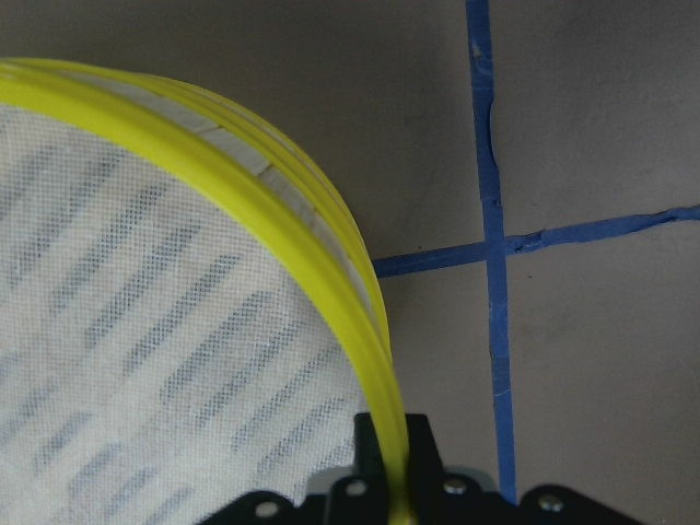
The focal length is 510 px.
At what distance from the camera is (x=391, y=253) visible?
250mm

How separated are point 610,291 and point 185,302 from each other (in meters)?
0.216

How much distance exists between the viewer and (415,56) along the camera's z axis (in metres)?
0.223

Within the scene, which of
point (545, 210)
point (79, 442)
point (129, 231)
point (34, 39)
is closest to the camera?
point (129, 231)

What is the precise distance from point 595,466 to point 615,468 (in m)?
0.013

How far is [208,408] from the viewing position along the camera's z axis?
6.68 inches

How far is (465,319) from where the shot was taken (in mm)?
265

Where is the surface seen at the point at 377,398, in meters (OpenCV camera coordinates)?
(0.006, 0.033, 0.125)

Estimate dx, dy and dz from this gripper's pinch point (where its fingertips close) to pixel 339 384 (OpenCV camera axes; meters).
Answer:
(-0.016, -0.019, -0.001)

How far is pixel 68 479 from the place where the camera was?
0.582 feet

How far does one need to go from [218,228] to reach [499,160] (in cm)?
14.7

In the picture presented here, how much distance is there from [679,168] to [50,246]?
27.2cm

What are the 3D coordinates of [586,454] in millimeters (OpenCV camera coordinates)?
(138, 113, 298)

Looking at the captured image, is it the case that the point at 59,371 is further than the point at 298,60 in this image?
No

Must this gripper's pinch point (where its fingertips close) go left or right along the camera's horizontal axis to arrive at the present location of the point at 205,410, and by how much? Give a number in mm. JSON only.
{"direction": "left", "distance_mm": 61}

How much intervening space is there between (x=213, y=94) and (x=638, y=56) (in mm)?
191

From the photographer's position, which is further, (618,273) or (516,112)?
(618,273)

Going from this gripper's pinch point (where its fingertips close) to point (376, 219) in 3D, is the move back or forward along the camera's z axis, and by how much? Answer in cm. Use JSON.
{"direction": "forward", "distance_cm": 8.4}

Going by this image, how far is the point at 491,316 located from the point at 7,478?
0.218 m

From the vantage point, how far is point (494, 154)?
0.786 feet

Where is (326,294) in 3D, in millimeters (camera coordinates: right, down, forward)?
(-6, 7, 115)

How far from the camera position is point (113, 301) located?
0.157 m

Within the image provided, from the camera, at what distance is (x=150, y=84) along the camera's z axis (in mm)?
124

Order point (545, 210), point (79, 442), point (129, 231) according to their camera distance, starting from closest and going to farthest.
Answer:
1. point (129, 231)
2. point (79, 442)
3. point (545, 210)

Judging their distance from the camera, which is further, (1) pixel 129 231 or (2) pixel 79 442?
(2) pixel 79 442

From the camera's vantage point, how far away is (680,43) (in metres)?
0.231

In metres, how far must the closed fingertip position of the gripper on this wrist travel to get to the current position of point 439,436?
0.137
